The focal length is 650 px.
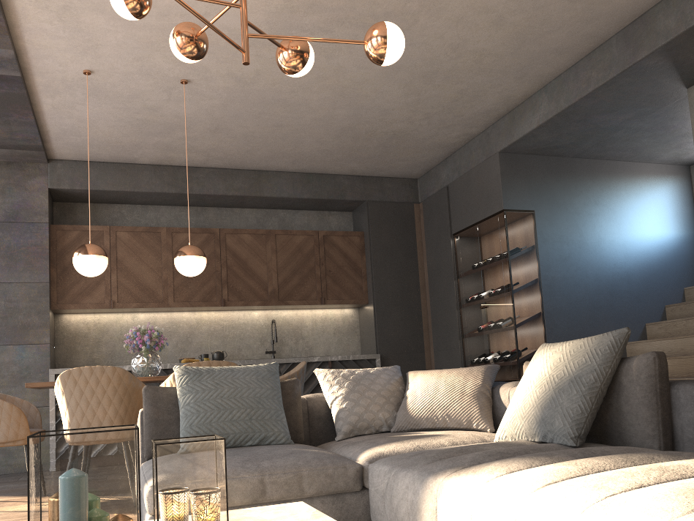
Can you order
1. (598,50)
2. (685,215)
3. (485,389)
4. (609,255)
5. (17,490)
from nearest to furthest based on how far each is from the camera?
1. (485,389)
2. (17,490)
3. (598,50)
4. (609,255)
5. (685,215)

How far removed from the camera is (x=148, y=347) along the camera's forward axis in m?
4.54

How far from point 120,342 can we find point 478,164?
13.8 ft

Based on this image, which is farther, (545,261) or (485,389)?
(545,261)

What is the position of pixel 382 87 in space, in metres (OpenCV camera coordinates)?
(0.30, -1.42, 5.48)

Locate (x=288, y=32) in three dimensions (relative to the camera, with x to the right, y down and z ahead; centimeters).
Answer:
(-40, -155, 457)

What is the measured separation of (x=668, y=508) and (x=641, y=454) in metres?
0.61

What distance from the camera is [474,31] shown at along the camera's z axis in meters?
4.71

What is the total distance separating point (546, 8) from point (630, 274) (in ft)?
10.3

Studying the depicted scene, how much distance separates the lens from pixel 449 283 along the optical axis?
7.11m

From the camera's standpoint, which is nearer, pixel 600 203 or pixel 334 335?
pixel 600 203

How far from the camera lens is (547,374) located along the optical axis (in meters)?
2.45

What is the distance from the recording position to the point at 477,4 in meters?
4.38

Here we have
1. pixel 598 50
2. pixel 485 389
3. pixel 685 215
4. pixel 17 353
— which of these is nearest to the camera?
pixel 485 389

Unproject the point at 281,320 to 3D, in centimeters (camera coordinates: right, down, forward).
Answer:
(-77, 70, 751)

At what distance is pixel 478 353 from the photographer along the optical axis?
657 cm

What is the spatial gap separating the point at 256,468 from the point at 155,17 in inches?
123

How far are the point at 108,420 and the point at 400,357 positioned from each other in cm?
416

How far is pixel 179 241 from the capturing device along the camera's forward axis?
22.8 ft

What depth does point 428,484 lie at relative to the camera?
6.64 feet

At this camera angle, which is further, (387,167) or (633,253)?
(387,167)

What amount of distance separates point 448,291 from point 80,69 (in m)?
4.19

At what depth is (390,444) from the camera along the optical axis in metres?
2.77
